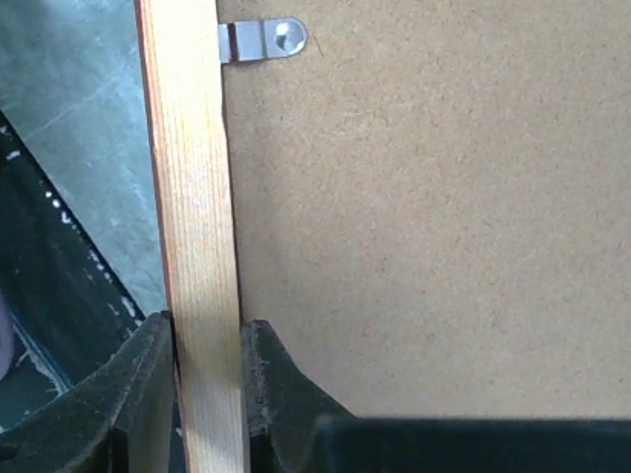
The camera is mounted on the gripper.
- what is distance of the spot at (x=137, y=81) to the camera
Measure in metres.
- 0.290 metres.
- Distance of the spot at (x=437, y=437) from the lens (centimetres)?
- 3.4 centimetres.
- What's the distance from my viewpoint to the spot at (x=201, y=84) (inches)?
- 5.4 inches.
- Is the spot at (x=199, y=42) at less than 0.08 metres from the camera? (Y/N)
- N.
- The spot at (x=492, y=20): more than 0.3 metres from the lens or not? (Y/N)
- N.
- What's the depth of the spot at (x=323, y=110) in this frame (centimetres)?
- 15.4 centimetres.
